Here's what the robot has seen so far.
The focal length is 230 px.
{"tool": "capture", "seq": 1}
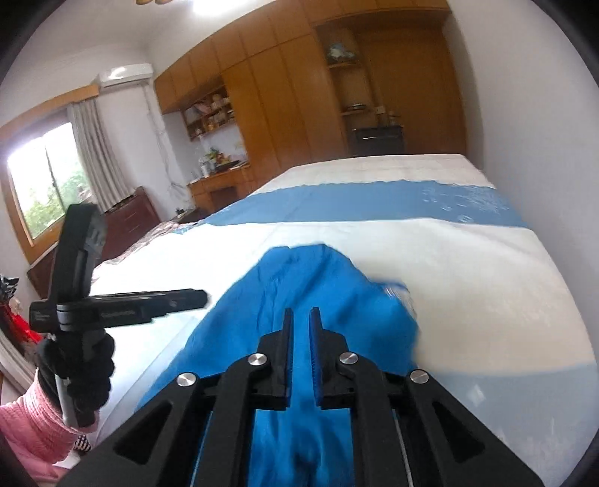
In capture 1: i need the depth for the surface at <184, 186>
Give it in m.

2.87 m

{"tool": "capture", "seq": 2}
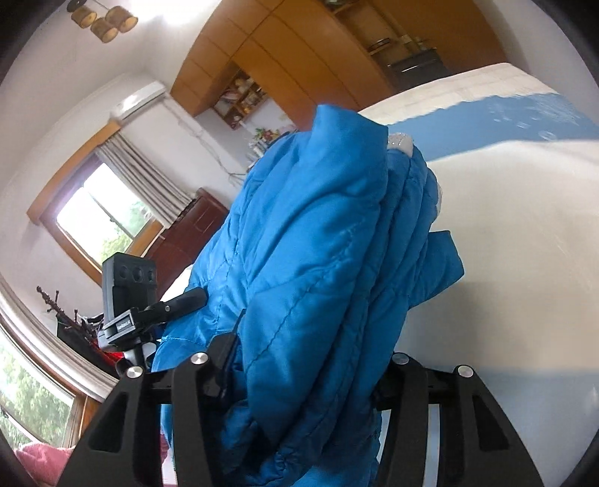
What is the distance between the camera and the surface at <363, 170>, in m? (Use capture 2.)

0.08 m

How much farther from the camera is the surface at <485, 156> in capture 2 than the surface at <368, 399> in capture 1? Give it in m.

0.18 m

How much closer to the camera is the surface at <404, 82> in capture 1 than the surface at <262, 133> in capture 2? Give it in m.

1.24 m

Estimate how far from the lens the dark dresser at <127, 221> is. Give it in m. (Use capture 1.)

2.06 m

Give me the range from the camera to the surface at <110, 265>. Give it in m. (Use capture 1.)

0.83 m

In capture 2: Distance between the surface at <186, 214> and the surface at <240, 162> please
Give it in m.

1.15 m

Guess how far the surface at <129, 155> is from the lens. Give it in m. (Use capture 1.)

2.06 m

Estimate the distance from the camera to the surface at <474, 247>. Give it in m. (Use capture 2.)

0.18 m

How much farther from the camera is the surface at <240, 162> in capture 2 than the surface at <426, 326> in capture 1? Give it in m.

2.82 m

